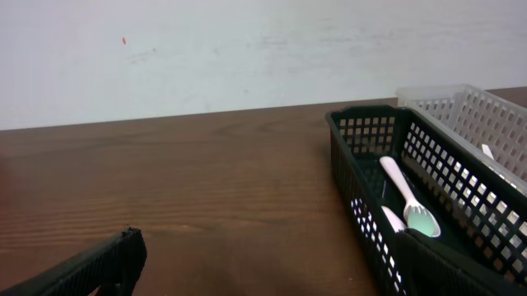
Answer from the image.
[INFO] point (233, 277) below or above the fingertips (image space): below
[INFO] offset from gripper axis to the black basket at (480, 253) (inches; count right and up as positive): (8.2, -5.2)
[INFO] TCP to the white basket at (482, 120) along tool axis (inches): 11.7
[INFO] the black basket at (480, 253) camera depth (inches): 10.1
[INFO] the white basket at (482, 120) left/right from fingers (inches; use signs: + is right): 12.5
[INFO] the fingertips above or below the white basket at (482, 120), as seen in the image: below
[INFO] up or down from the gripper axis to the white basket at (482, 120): down
